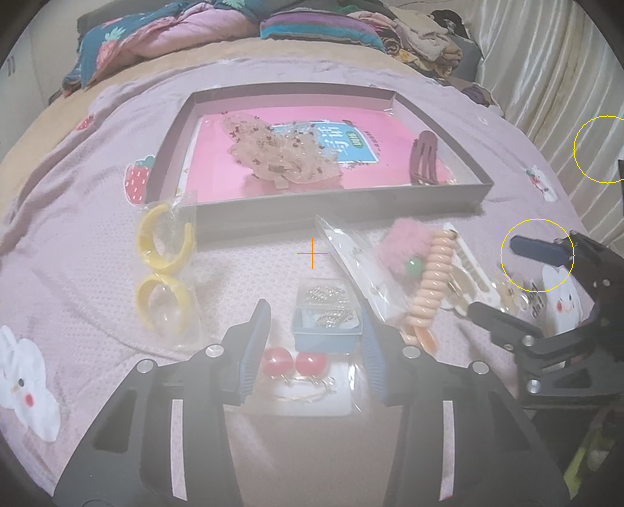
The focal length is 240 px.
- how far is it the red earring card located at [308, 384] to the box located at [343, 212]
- They're about 11.3 cm apart.
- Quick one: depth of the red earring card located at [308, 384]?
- Close to 11.2 cm.
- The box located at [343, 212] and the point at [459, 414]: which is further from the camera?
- Looks like the box located at [343, 212].
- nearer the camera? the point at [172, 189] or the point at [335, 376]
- The point at [335, 376] is nearer the lens.
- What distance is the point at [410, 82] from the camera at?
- It's roughly 46.6 cm from the lens.
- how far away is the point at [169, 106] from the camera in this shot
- Its depth is about 26.7 cm.
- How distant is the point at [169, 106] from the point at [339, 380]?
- Estimated: 39.4 cm.
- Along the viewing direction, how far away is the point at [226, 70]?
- Estimated at 37.7 cm.
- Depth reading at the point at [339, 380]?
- Close to 11.6 cm.
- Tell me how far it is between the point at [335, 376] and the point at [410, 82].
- About 65.0 cm.
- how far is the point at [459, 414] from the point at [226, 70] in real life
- About 58.2 cm.
